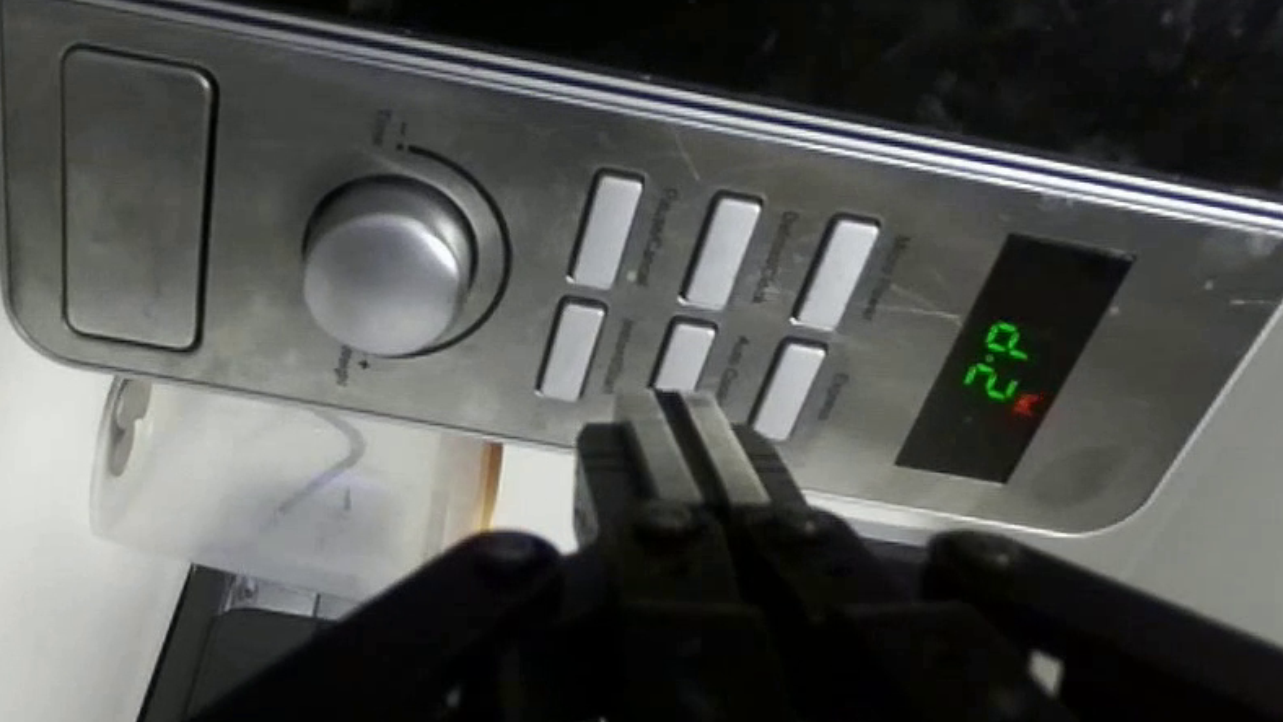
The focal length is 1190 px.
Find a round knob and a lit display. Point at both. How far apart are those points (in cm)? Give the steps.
Round knob: at (386, 268), depth ≈ 21.2 cm
Lit display: at (1013, 362), depth ≈ 23.0 cm
Offset across the image ≈ 12.1 cm
Depth offset = 23.0 - 21.2 = 1.8 cm
Straight-line distance = √(offset across the image² + depth offset²) = √(12.1² + 1.8²) = 12.2 cm
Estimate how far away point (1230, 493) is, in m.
0.789
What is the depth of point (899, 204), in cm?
21.3
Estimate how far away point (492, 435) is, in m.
0.246
